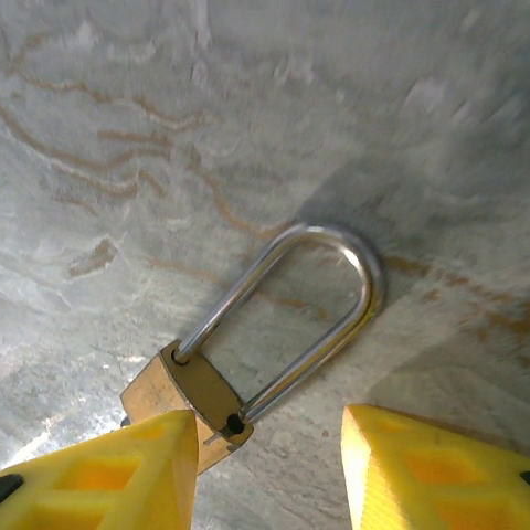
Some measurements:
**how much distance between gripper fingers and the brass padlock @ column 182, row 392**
around 0.023 metres

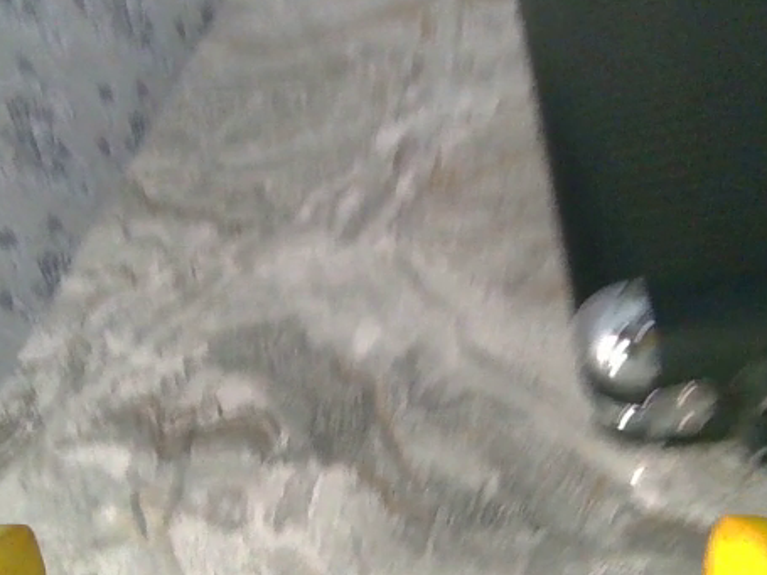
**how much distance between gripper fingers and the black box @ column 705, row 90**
around 0.138 metres

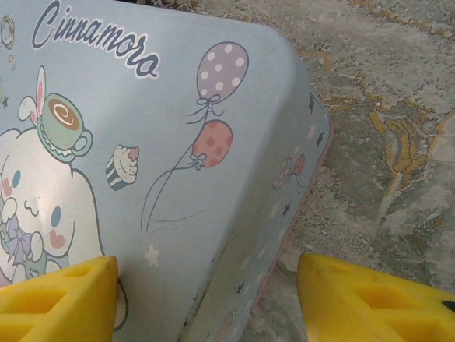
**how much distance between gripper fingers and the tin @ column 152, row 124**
around 0.048 metres

